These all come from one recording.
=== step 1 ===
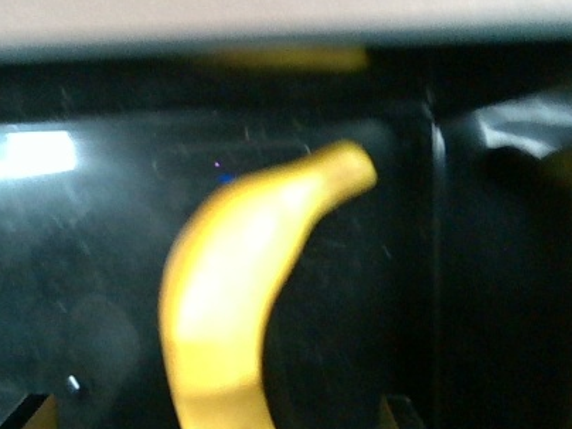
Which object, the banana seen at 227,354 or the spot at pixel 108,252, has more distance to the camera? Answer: The spot at pixel 108,252
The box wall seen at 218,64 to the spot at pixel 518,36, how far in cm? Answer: 7.4 cm
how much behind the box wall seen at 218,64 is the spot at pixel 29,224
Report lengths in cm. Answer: 6.8 cm
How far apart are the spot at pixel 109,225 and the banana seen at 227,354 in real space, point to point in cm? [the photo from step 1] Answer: 7.3 cm
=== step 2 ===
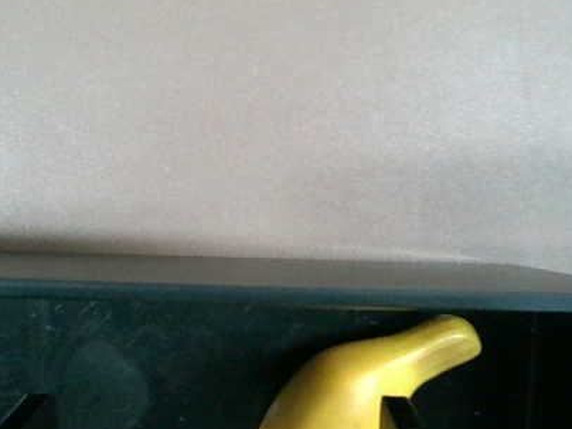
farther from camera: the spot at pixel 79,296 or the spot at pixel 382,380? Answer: The spot at pixel 382,380
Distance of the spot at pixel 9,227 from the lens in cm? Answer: 20.7 cm
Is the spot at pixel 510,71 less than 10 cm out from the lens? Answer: No
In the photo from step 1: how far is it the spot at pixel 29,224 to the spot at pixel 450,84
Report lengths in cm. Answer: 16.8 cm
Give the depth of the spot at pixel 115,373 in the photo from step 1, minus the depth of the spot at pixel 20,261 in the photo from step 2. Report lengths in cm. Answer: 6.5 cm
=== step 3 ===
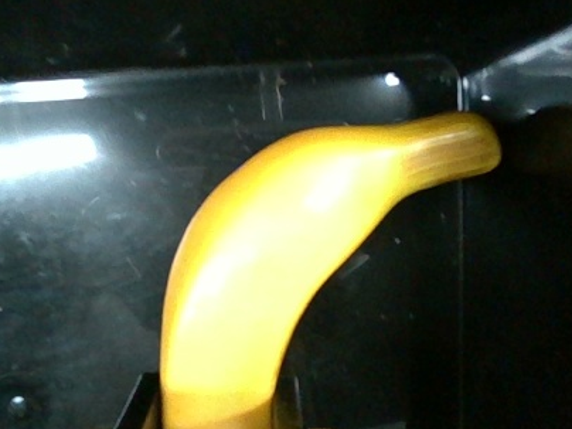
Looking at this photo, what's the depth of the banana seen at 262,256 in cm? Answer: 13.3 cm
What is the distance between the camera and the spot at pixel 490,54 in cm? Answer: 15.8 cm
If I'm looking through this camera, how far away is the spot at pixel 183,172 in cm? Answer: 17.4 cm
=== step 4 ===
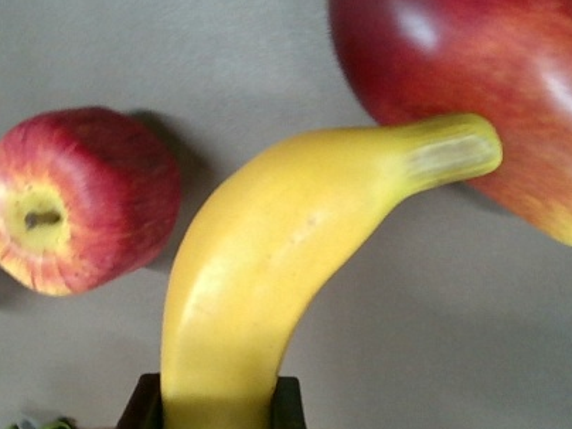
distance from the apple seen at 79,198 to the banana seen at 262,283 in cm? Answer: 8.3 cm
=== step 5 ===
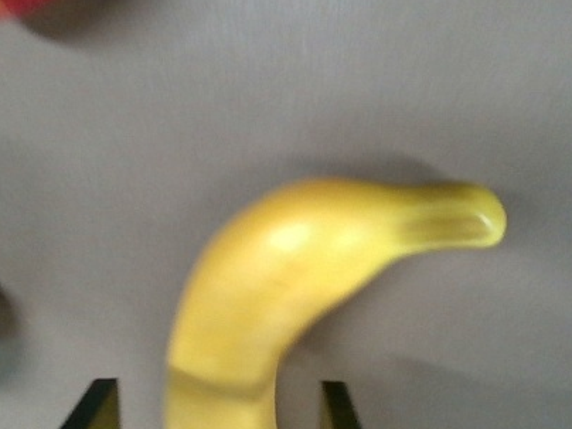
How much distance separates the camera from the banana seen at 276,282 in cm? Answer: 14.8 cm
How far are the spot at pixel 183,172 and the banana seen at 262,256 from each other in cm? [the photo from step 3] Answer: 5.4 cm
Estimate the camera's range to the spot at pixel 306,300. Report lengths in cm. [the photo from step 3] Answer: 13.9 cm
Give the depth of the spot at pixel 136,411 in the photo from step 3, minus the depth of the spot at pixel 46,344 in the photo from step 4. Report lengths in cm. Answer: -14.3 cm
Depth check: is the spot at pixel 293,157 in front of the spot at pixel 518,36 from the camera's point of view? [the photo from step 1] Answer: No
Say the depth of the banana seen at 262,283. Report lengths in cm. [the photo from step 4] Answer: 12.9 cm
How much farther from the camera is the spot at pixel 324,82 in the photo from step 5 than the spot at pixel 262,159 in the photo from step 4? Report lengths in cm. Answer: 3.1 cm
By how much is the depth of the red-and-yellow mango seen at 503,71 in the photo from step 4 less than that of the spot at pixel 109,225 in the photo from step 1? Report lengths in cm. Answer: 7.0 cm
